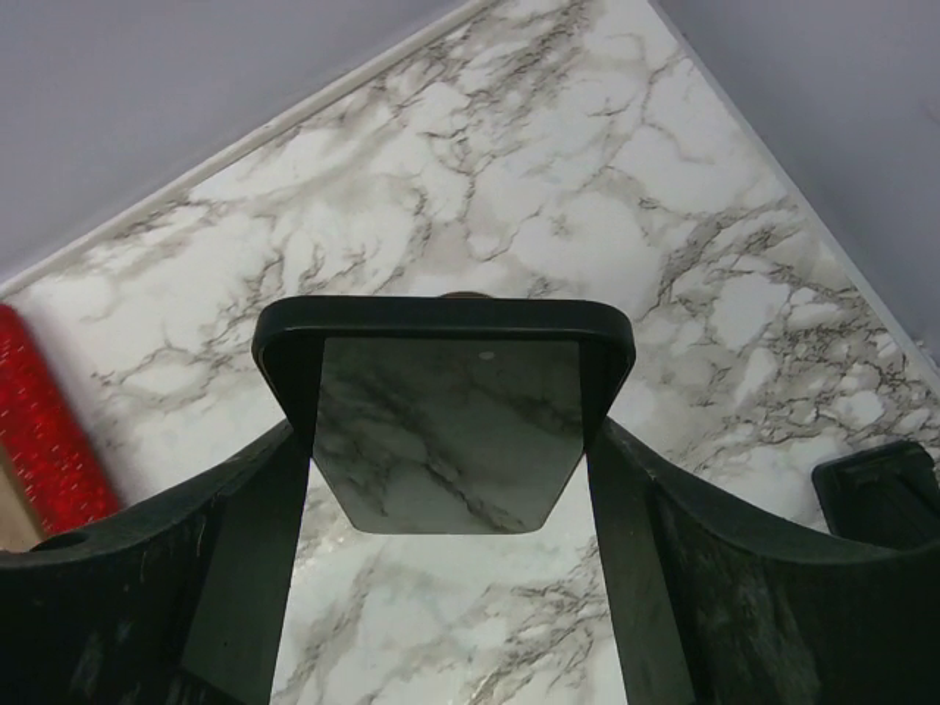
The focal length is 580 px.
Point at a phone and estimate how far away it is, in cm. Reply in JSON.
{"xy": [445, 414], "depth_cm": 13.2}
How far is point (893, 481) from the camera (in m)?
0.331
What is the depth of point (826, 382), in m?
0.370
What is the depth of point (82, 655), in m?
0.062
